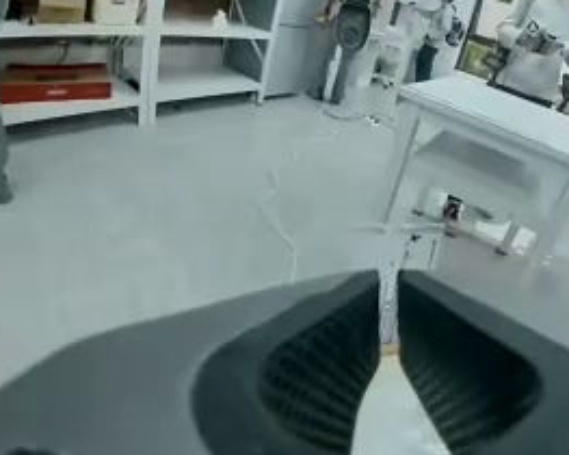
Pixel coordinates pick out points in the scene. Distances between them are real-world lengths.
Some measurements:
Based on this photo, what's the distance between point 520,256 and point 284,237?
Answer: 1.18 metres
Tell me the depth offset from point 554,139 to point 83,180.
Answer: 0.82 metres
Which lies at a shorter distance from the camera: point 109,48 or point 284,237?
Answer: point 284,237
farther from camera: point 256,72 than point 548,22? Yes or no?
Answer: yes
